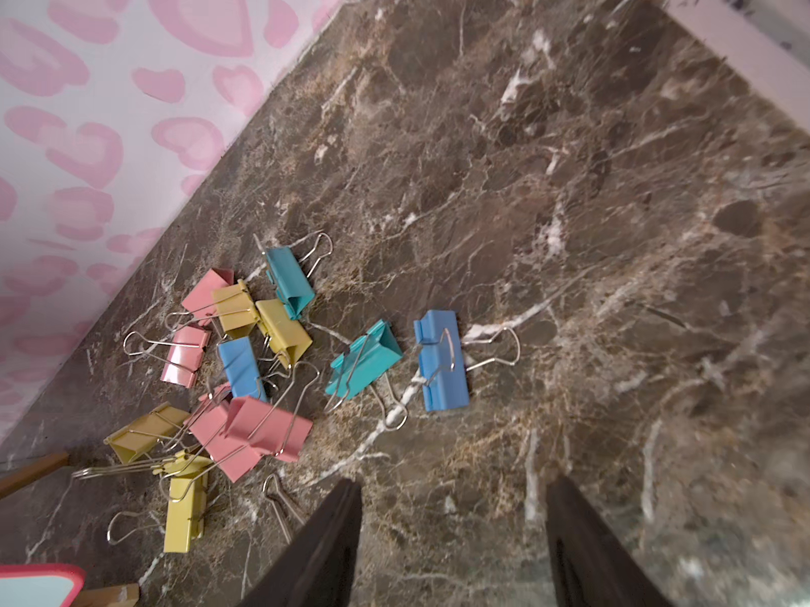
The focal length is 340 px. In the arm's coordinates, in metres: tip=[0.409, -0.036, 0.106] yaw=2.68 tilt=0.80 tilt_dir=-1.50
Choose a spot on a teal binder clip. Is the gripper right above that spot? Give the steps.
Teal binder clip: at (372, 357)
Spot straight below the gripper: (533, 444)
Error right in the picture ≈ -0.091 m
Error up in the picture ≈ 0.043 m
Picture right, in the arm's axes = (cos(yaw), sin(yaw)) = (cos(2.68), sin(2.68)) = (-0.895, 0.445)
Picture up, in the arm's axes = (-sin(yaw), cos(yaw)) = (-0.445, -0.895)
Move = error right × picture right + error up × picture up = -0.091 × (-0.895, 0.445) + 0.043 × (-0.445, -0.895) = (0.062, -0.079) m
New position = tip + move = (0.409, -0.036) + (0.062, -0.079) = (0.471, -0.115) m
Length of the move = √(0.062² + (-0.079)²) = 0.100 m
Lined up (within 0.02 m)? 0.100 ≥ 0.02, so no
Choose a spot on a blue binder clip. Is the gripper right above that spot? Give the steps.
Blue binder clip: at (237, 355)
Spot straight below the gripper: (533, 444)
Error right in the picture ≈ -0.212 m
Error up in the picture ≈ 0.046 m
Picture right, in the arm's axes = (cos(yaw), sin(yaw)) = (cos(2.68), sin(2.68)) = (-0.895, 0.445)
Picture up, in the arm's axes = (-sin(yaw), cos(yaw)) = (-0.445, -0.895)
Move = error right × picture right + error up × picture up = -0.212 × (-0.895, 0.445) + 0.046 × (-0.445, -0.895) = (0.169, -0.136) m
New position = tip + move = (0.409, -0.036) + (0.169, -0.136) = (0.578, -0.172) m
Length of the move = √(0.169² + (-0.136)²) = 0.217 m
Lined up (within 0.02 m)? 0.217 ≥ 0.02, so no
